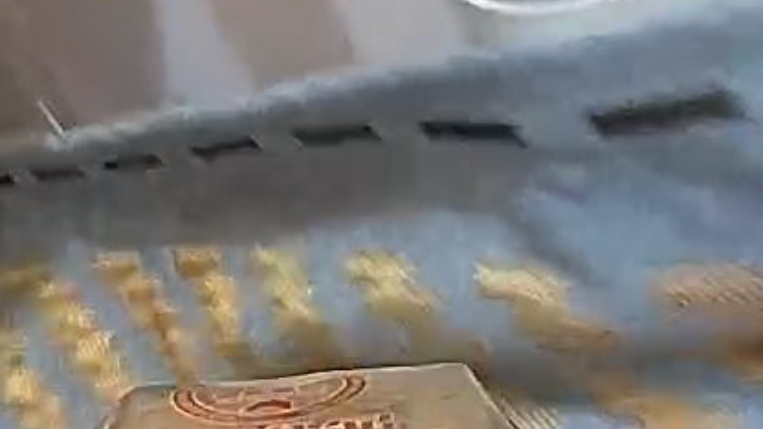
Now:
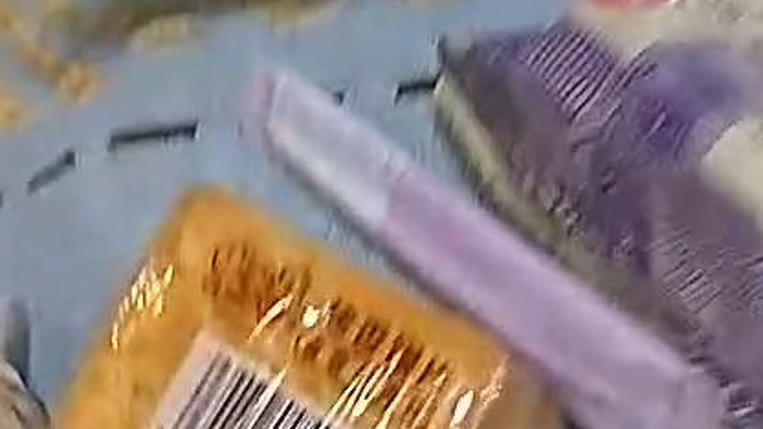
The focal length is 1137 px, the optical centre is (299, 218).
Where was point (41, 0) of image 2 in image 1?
[207, 317]
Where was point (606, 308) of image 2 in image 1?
out of view
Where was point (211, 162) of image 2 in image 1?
out of view
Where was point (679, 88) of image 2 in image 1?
out of view
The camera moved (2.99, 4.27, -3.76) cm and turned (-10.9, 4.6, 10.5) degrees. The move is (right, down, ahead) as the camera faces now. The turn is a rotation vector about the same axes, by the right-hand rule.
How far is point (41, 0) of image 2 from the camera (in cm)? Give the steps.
Match in image 1: (207, 317)
Lens distortion: too large to triangulate
Depth: about 34.2 cm
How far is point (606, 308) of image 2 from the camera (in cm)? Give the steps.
Match in image 1: out of view, so can't triangulate
Depth: about 17.3 cm
